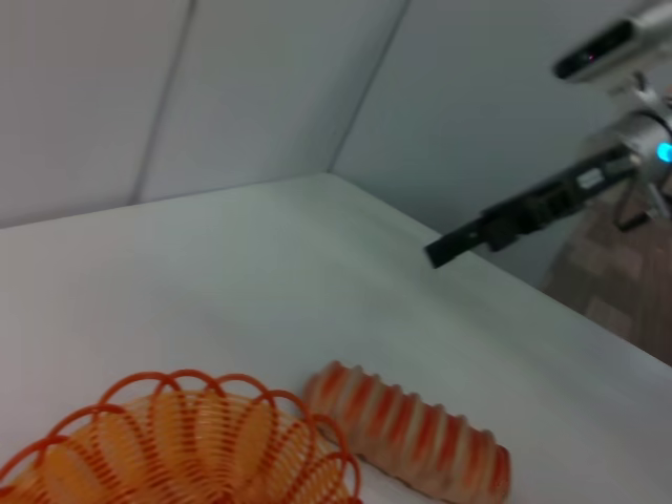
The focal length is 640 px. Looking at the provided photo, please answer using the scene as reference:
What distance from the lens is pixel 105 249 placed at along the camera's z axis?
1.647 feet

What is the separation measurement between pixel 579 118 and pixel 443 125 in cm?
17.2

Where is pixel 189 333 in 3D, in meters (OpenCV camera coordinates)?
(-0.098, 0.055, 0.450)

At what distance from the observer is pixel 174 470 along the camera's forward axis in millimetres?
322

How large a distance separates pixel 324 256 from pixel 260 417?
1.044ft

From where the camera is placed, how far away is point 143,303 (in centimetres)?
45.8

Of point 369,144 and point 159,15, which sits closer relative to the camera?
point 159,15

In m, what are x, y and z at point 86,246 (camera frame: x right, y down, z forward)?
(-0.187, -0.007, 0.496)

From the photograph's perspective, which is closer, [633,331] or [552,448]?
[552,448]

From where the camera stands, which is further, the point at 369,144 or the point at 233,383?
the point at 369,144

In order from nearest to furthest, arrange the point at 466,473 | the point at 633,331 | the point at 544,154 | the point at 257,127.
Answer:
1. the point at 466,473
2. the point at 257,127
3. the point at 544,154
4. the point at 633,331

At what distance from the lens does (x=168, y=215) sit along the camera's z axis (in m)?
0.60

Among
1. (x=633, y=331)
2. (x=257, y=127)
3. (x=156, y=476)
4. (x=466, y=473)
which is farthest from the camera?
(x=633, y=331)

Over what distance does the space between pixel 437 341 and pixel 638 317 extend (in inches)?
109.31

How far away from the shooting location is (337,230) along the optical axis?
28.93 inches

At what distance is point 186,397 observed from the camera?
0.34 meters

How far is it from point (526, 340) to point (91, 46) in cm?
49.0

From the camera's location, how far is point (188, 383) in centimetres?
40.3

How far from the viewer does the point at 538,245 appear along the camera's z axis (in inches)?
35.74

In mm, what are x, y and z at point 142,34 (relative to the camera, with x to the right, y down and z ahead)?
(-142, -169, 493)

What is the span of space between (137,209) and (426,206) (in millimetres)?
464

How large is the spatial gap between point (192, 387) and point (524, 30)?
0.65 m

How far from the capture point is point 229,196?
69.5 centimetres
